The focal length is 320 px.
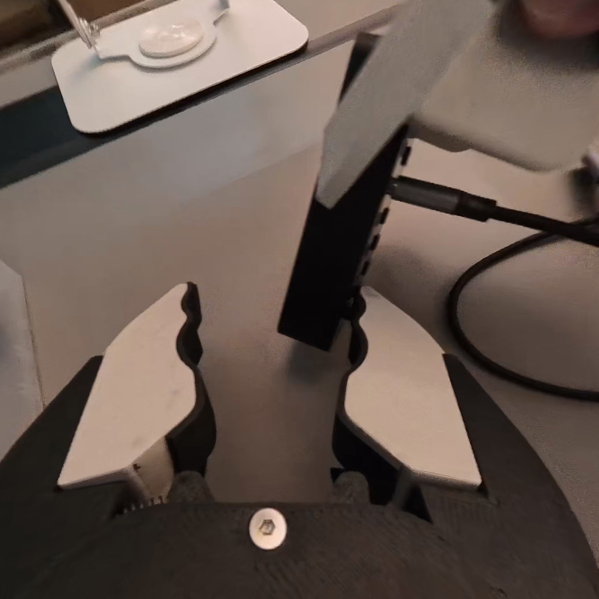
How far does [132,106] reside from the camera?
0.867 feet

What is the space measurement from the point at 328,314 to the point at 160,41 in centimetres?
32.8

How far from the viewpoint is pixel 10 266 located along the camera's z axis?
0.201 m

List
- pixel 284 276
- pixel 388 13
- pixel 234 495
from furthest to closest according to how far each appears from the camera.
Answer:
pixel 388 13, pixel 284 276, pixel 234 495

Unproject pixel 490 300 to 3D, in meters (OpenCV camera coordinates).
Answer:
(0.099, 0.001, 0.173)

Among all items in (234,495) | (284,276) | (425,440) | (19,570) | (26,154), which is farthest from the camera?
(26,154)

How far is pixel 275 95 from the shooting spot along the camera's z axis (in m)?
0.264

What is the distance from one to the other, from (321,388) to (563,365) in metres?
0.112

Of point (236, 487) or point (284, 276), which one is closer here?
point (236, 487)

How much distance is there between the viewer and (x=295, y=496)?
135 mm

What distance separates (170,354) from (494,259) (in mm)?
173

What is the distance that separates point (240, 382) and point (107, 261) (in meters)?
0.123

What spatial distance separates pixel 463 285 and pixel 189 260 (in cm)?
15.7

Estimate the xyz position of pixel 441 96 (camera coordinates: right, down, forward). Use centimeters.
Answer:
(3.4, -4.9, 8.1)

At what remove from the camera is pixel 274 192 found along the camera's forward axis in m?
0.217

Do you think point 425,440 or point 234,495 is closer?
point 425,440

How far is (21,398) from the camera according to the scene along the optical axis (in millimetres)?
146

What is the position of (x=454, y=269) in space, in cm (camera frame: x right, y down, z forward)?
(8.5, -1.6, 18.2)

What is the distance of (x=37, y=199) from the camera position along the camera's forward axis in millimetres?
228

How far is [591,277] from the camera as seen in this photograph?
0.575ft

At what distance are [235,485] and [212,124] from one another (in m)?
0.254

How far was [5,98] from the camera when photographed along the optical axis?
0.291 metres

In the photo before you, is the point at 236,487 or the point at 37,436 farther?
the point at 236,487
